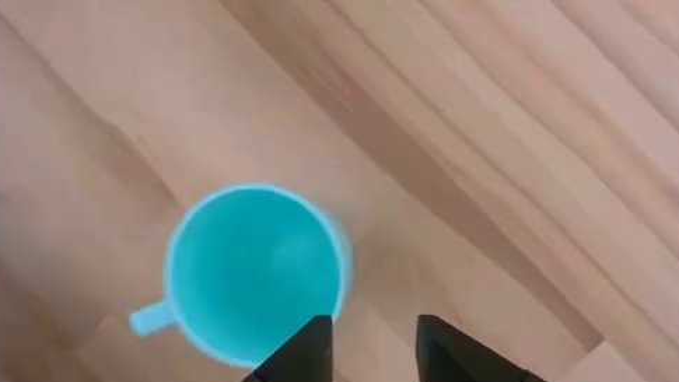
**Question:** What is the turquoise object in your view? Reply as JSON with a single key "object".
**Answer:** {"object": "cup"}

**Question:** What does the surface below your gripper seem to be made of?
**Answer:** Light brown wood

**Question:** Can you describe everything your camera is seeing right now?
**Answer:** I'm looking down at a light wooden surface with diagonal grain and some darker brown streaks. A turquoise cup with a small handle sits on it, left of centre, and it looks empty. The dark tips of my gripper show at the bottom edge.

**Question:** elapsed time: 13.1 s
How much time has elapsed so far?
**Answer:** 13.1 seconds have elapsed.

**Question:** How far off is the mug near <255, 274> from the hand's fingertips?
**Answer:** Around 7.9 inches

